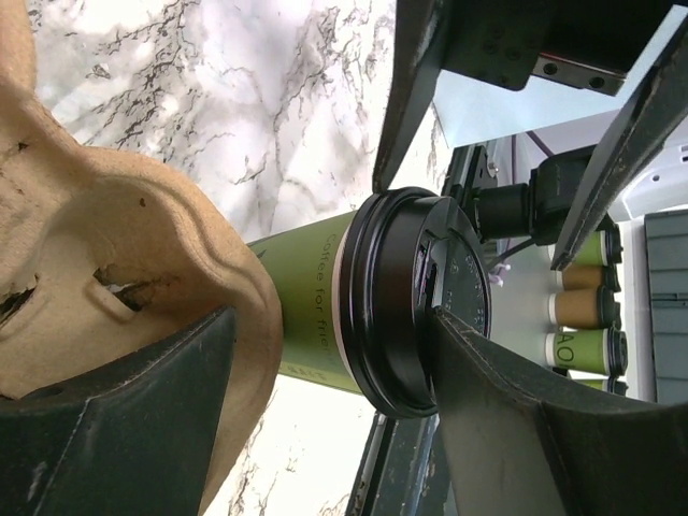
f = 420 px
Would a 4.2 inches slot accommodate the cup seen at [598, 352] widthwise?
Yes.
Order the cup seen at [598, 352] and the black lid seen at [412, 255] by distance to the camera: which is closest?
black lid
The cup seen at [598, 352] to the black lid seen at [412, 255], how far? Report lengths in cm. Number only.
74.0
